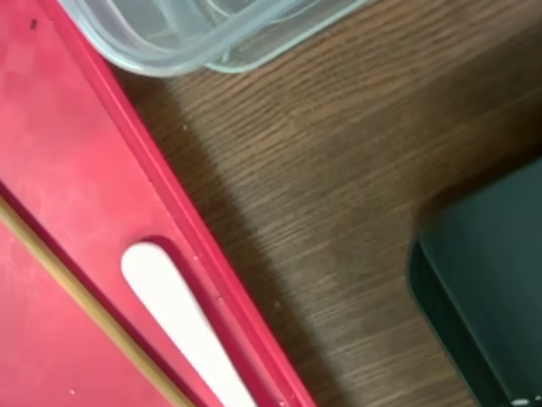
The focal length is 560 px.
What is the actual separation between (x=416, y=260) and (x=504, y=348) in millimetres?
55

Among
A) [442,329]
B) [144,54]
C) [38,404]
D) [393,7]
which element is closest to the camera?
[144,54]

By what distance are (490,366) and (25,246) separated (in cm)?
21.3

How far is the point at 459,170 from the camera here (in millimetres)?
226

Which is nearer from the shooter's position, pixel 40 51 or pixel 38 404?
pixel 40 51

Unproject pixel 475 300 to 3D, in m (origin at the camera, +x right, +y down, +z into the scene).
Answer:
(0.085, 0.040, 0.234)

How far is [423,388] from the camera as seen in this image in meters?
0.251

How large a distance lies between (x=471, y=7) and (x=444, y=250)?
93 millimetres

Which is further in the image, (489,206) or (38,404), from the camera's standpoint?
(38,404)

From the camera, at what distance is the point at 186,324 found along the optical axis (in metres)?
0.247

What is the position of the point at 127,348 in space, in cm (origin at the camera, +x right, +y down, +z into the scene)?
(-6.7, 6.7, 25.6)

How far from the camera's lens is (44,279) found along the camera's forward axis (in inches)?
10.07

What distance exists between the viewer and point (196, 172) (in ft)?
0.783

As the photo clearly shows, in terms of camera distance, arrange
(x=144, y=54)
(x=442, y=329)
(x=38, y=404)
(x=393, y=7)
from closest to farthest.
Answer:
(x=144, y=54) < (x=393, y=7) < (x=442, y=329) < (x=38, y=404)

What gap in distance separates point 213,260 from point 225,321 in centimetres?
3.2

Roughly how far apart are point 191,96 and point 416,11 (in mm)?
93

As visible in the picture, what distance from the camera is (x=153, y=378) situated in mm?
257

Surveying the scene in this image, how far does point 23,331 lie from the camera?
10.39 inches

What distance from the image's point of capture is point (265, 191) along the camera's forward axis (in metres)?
0.237

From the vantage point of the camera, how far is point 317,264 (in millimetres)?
242

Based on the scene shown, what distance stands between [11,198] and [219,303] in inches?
4.13

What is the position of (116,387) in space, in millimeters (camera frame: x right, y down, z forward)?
(-74, 88, 265)

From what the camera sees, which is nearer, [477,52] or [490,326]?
[477,52]
